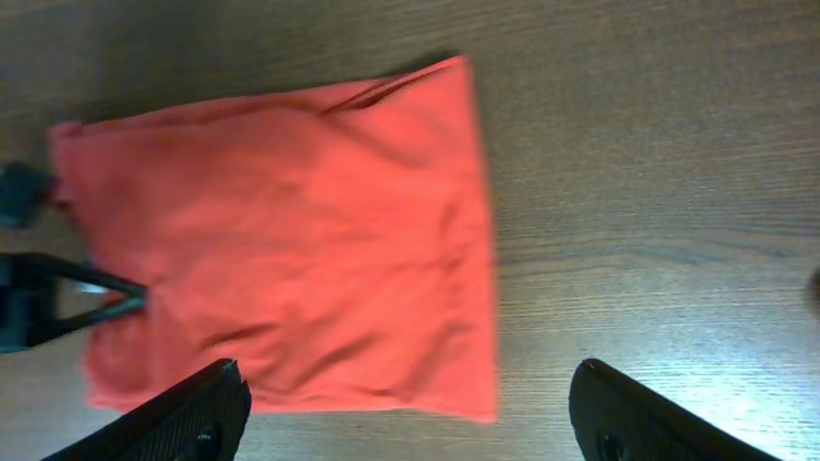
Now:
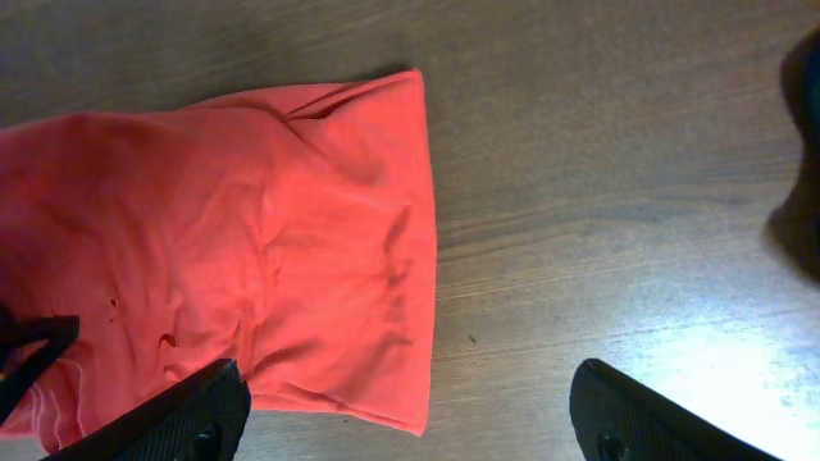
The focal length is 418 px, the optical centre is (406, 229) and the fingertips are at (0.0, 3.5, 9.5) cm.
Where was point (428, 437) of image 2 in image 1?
[440, 453]
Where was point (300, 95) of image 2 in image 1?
[347, 89]
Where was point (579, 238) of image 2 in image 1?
[615, 272]
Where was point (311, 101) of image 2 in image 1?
[358, 94]
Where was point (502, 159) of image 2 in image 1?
[546, 185]
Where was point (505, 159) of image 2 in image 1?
[549, 186]
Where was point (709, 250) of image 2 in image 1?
[747, 299]
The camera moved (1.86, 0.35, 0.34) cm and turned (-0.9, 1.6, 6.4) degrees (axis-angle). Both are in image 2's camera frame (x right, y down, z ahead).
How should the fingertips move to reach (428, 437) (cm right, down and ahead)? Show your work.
Same point in image 1: (440, 453)
Lens distortion: small
Corrected for the turn = (440, 453) rotated by (0.9, -1.6, -6.4) degrees = (452, 440)
Parallax in x = 452 - 428 = 24 px
Pixels from centre = 452 - 406 = 46 px
Depth = (focal length * move right - pixels from centre * move ahead) / parallax = (418 * 1.86 - 46 * 0.34) / 24 = (777.48 - 15.64) / 24 = 761.84 / 24 = 31.7 cm
Right of the camera = (x - centre x) * depth / focal length = (428 - 406) * 31.7 / 418 = 1.7 cm
Down from the camera = (y - centre y) * depth / focal length = (437 - 229) * 31.7 / 418 = 15.8 cm
Offset = (right, down, depth) - fingertips = (1.7, 15.8, 31.7) - (0.0, 3.5, 9.5) = (1.7, 12.3, 22.2) cm
Between the fingers? no
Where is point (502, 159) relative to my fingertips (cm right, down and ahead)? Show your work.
Same point in image 1: (546, 185)
Lens distortion: small
Corrected for the turn = (546, 185) rotated by (0.9, -1.6, -6.4) degrees = (527, 164)
Parallax in x = 527 - 502 = 25 px
Pixels from centre = 527 - 406 = 121 px
Depth = (focal length * move right - pixels from centre * move ahead) / parallax = (418 * 1.86 - 121 * 0.34) / 25 = (777.48 - 41.14) / 25 = 736.34 / 25 = 29.5 cm
Right of the camera = (x - centre x) * depth / focal length = (502 - 406) * 29.5 / 418 = 6.8 cm
Down from the camera = (y - centre y) * depth / focal length = (159 - 229) * 29.5 / 418 = -4.9 cm
Offset = (right, down, depth) - fingertips = (6.8, -4.9, 29.5) - (0.0, 3.5, 9.5) = (6.8, -8.4, 20.0) cm
Between the fingers? no
